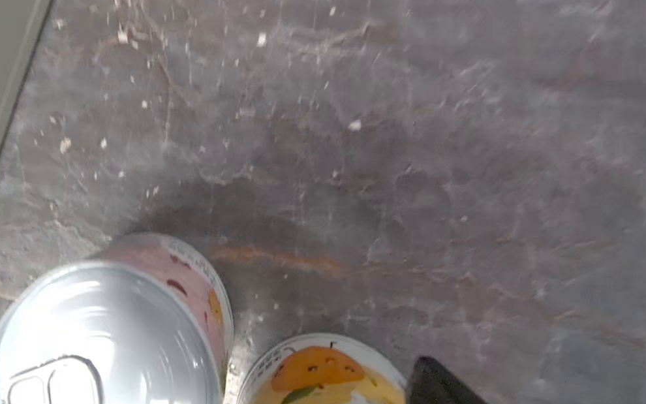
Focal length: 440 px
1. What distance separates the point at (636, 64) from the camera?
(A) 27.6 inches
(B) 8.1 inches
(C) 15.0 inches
B
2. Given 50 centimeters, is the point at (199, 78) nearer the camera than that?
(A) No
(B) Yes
B
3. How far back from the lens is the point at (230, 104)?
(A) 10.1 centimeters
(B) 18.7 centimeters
B
